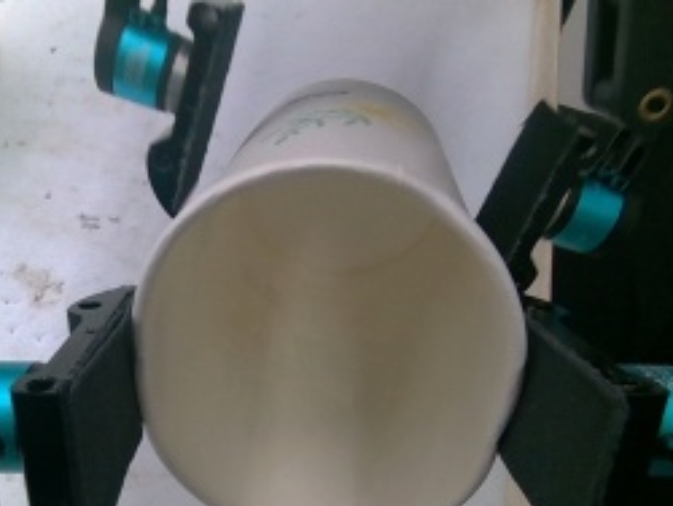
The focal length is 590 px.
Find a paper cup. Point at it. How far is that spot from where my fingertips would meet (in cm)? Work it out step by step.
Where the fingertips would meet: at (308, 361), depth ≈ 11.4 cm
Paper cup: at (332, 318), depth ≈ 14.6 cm
Forward = object depth − fingertip depth = 14.6 − 11.4 = 3.2 cm
Right of the fingertips ≈ 0.9 cm
Down from the fingertips ≈ -0.8 cm
Distance = √(forward² + right² + down²) = √(3.2² + 0.9² + (-0.8)²) = 3.4 cm
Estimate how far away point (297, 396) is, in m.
0.12
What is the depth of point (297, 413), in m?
0.12
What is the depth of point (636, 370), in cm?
8.4
